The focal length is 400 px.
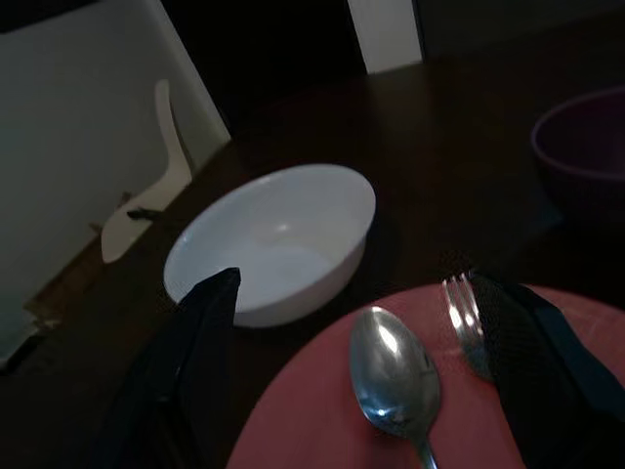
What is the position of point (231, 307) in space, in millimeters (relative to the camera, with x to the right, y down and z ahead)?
(-20, 19, 97)

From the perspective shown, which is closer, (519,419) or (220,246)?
(519,419)

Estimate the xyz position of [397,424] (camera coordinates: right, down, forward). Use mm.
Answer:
(35, 79, 162)

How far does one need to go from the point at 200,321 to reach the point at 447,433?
126 millimetres

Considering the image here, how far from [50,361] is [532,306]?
362mm

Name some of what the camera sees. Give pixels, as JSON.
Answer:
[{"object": "metal fork", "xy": [467, 317]}]

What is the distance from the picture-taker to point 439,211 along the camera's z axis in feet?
0.96

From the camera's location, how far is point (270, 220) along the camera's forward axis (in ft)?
1.06

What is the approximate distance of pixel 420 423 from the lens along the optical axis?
0.526ft

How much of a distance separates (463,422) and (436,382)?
18mm

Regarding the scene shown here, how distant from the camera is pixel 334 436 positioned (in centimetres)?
17.1

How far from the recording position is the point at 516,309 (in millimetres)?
84

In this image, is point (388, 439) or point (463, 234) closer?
point (388, 439)

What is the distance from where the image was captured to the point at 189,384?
0.07 metres

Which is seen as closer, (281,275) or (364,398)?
(364,398)

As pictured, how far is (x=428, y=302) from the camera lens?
0.20m

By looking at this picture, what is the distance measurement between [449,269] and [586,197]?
83 millimetres

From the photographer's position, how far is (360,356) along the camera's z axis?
181mm
